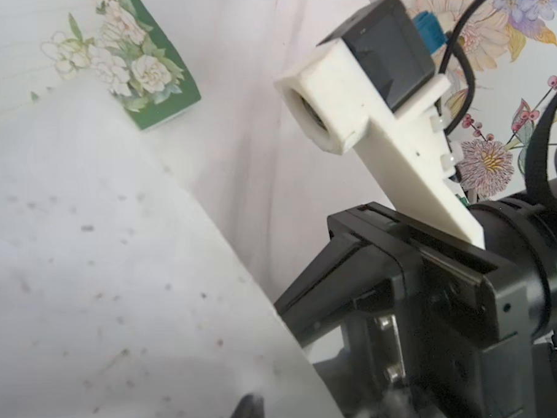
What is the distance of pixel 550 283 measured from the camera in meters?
0.15

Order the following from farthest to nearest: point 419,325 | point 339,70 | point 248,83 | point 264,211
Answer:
point 248,83 → point 264,211 → point 419,325 → point 339,70

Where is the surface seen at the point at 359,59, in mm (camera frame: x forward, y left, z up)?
(126, -26, 44)

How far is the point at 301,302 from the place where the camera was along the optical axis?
0.17m

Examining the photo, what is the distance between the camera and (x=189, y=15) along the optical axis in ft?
0.73

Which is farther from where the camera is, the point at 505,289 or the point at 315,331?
the point at 315,331

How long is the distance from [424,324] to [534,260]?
5.6 centimetres

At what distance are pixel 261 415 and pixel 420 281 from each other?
78 millimetres

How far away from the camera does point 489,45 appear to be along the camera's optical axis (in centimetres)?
51.3

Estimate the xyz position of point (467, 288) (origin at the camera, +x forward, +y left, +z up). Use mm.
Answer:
(134, -64, -25)

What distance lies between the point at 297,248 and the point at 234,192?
0.160 feet

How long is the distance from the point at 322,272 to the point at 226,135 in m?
0.09

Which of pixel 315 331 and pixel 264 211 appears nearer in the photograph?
pixel 315 331

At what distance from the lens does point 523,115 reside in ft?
1.75

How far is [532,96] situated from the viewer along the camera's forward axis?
1.698ft

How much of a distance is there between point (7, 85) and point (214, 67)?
10.4 centimetres

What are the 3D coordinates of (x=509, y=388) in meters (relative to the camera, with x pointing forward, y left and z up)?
(0.129, -0.075, -0.054)

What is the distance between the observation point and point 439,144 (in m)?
0.15

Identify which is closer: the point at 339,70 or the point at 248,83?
the point at 339,70

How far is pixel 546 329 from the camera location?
15.5 centimetres

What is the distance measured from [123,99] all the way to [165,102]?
21 millimetres

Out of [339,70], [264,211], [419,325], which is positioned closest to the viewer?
[339,70]

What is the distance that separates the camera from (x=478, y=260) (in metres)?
0.14
